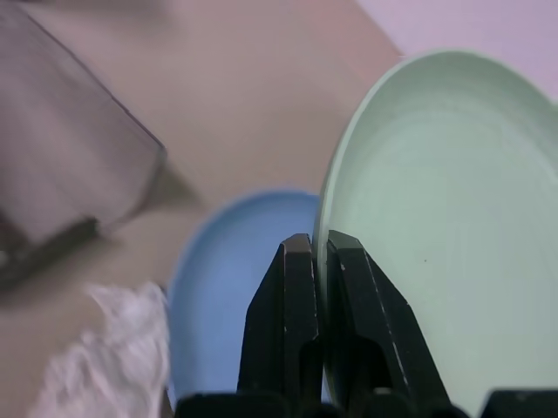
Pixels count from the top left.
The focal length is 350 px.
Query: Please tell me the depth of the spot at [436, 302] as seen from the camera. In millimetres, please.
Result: 128 millimetres
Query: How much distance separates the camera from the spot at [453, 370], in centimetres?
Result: 12.5 centimetres
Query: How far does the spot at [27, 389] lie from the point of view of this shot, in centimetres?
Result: 14.7 centimetres
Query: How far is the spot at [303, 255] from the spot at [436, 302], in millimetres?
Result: 77 millimetres
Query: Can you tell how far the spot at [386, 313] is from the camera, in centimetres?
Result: 6.7 centimetres
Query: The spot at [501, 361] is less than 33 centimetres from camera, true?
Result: Yes
